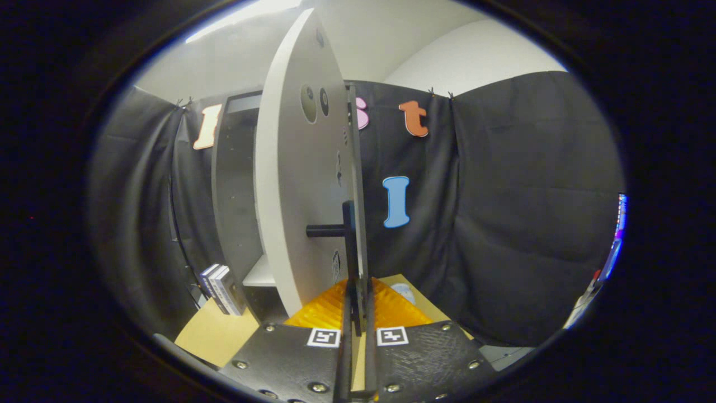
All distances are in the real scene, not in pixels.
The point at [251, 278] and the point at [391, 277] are 84 cm apart.
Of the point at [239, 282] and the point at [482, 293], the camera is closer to the point at [239, 282].
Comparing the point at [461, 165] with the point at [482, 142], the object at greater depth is the point at [461, 165].
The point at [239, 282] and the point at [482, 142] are 139 cm apart.
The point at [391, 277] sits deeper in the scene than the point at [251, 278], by 61 cm.
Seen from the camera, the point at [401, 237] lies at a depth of 106 cm.
